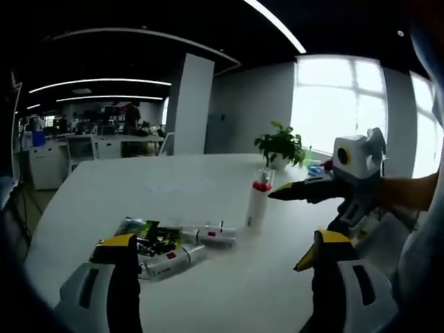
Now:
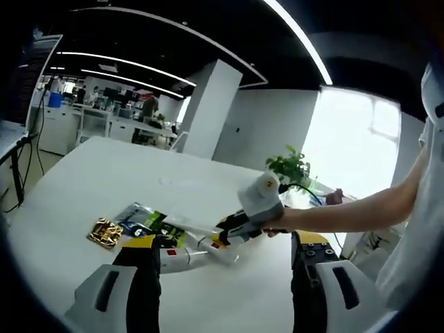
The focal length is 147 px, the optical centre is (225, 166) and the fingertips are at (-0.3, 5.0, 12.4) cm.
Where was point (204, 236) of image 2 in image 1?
[198, 229]
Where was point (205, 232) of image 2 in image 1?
[199, 227]
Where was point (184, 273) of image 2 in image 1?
[187, 271]
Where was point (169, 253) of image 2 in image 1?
[169, 257]
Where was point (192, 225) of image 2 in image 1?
[186, 223]
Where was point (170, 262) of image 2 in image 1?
[172, 266]
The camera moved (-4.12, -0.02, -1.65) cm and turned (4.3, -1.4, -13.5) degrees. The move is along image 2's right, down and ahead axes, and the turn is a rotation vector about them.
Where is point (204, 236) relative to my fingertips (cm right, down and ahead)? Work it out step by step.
In image 1: (198, 229)
Lens distortion: too large to triangulate
Estimated depth ≈ 31.2 cm
Right of the camera ≈ -4.9 cm
Down from the camera ≈ 16.2 cm
From the fingertips = (right, down, depth) − fingertips = (-4.9, 16.2, 31.2) − (-0.3, 5.0, 12.4) = (-4.6, 11.2, 18.8) cm
If I closed now, would that point be between the fingertips? no
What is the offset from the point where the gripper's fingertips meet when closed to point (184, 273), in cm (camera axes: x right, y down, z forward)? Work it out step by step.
In image 1: (187, 271)
Lens distortion: too large to triangulate
Estimated depth ≈ 19.9 cm
Right of the camera ≈ -7.2 cm
Down from the camera ≈ 18.7 cm
From the fingertips = (right, down, depth) − fingertips = (-7.2, 18.7, 19.9) − (-0.3, 5.0, 12.4) = (-6.9, 13.7, 7.5) cm
If I closed now, would that point be between the fingertips? no
